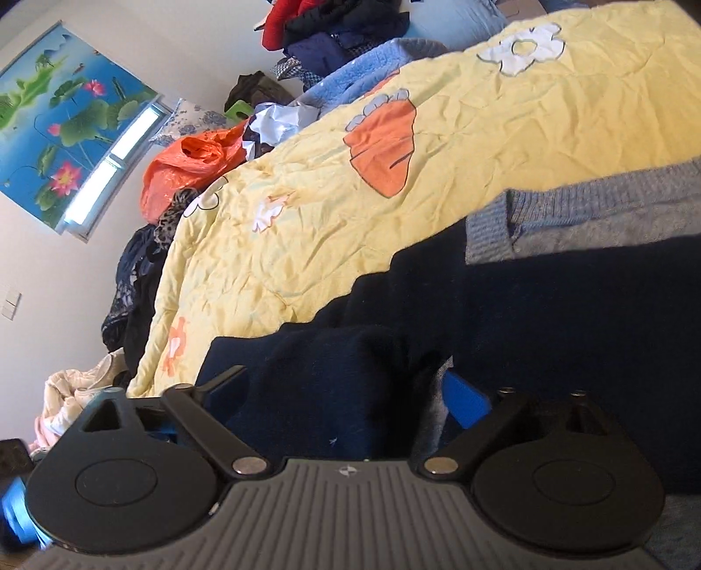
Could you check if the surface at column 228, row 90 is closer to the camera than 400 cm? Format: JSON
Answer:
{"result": true}
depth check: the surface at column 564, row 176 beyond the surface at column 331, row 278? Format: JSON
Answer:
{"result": false}
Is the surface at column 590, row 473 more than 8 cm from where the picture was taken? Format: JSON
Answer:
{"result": false}
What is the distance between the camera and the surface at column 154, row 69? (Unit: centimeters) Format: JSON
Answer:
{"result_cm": 168.9}
